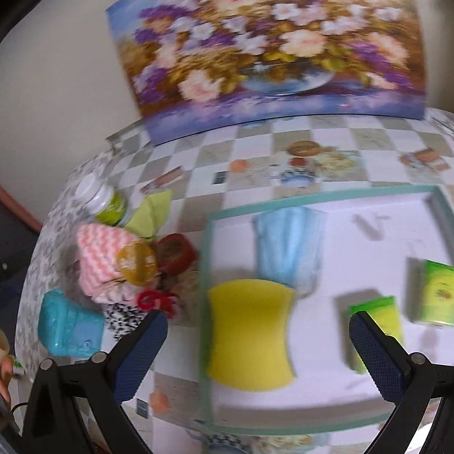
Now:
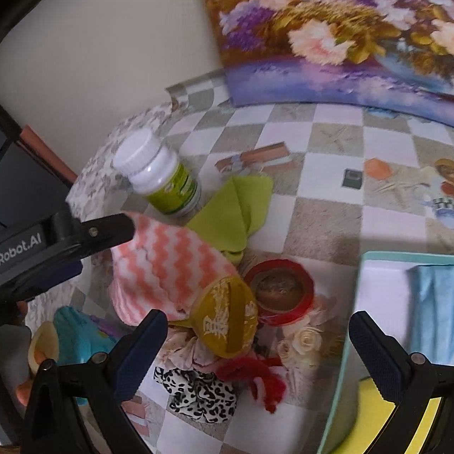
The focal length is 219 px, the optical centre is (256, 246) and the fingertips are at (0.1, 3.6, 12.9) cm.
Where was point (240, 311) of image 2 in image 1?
[143, 259]
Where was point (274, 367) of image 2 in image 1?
[171, 297]
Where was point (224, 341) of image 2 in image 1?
[133, 274]
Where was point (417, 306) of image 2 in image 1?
[259, 241]
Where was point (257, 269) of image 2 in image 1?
[159, 242]
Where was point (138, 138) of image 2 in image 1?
[88, 179]
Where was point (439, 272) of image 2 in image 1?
[270, 214]
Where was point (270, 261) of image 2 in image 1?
[166, 236]
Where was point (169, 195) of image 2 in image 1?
[110, 212]
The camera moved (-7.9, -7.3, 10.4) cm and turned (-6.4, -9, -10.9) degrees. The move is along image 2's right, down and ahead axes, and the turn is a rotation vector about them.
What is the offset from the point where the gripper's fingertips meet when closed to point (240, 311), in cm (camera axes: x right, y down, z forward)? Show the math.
In image 1: (143, 259)
Lens distortion: large, but it mostly cancels out here
With the camera's turn undone = (143, 259) rotated by (6.4, 9, 10.9) degrees = (185, 217)
Disparity in y = 217 − 311 = -94 px
Pixels from centre = 217 − 246 = -29 px
Depth = (focal length × move down − pixels from centre × move ahead) / disparity = (219 × (-7.3) − (-29) × 10.4) / (-94) = (-1598.7 − (-301.6)) / (-94) = -1297.1 / (-94) = 13.8 cm
Right of the camera = (x − centre x) × depth / focal length = (240 − 256) × 13.8 / 219 = -1.0 cm
Down from the camera = (y − centre y) × depth / focal length = (311 − 246) × 13.8 / 219 = 4.1 cm
Offset = (right, down, depth) − fingertips = (-1.0, 4.1, 13.8) − (0.1, 3.6, 12.9) = (-1.1, 0.5, 0.9) cm
If I closed now, would that point be between the fingertips? maybe
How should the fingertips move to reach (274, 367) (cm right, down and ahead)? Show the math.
In image 1: (171, 297)
Lens distortion: too large to triangulate
Depth by eye ≈ 14.1 cm
Right of the camera ≈ 1.3 cm
Down from the camera ≈ 8.7 cm
Offset = (right, down, depth) − fingertips = (1.3, 8.7, 14.1) − (0.1, 3.6, 12.9) = (1.2, 5.1, 1.2) cm
If I closed now, would that point be between the fingertips? no
